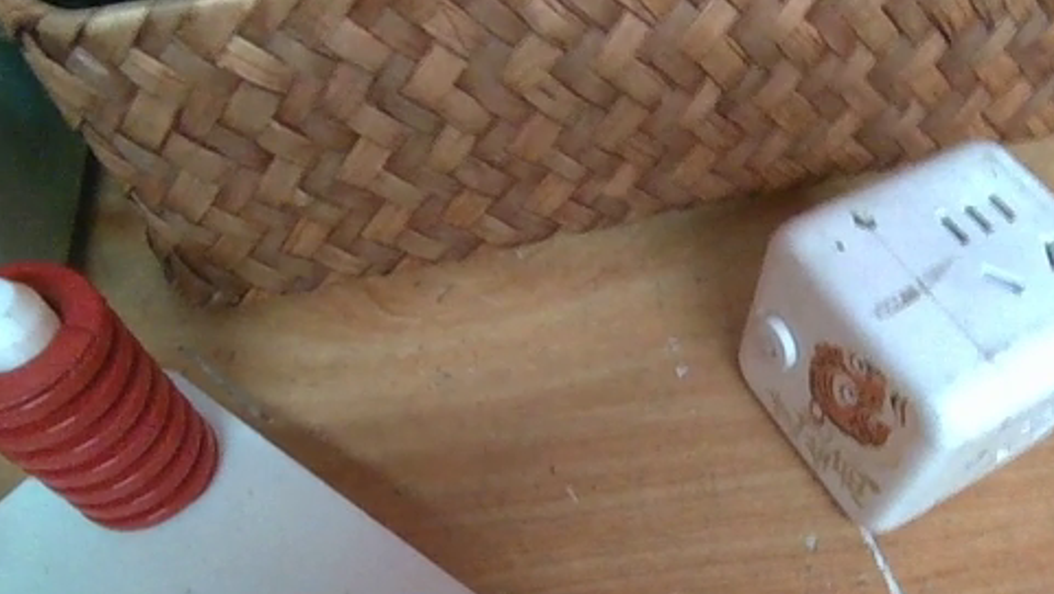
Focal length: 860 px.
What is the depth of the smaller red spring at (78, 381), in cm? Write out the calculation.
Physical span ≈ 3.0 cm
Edge pixels: (17, 466), (122, 322)
Span in pixels = √((122 - 17)² + (466 - 322)²) = 178 px
Distance = focal length · physical span / span in pixels = 860 · 3.0 / 178 = 14.5 cm
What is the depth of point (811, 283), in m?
0.17
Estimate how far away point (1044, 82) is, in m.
0.22
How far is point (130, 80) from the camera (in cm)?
15.8
